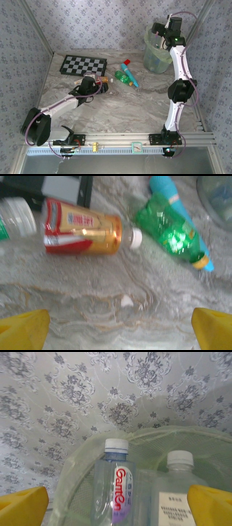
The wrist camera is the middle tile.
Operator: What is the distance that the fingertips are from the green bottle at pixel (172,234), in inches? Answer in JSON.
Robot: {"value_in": 7.4}
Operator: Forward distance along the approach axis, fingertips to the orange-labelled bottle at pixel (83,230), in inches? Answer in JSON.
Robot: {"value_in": 3.6}
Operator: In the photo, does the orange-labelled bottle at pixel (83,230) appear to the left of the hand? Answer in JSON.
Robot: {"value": true}
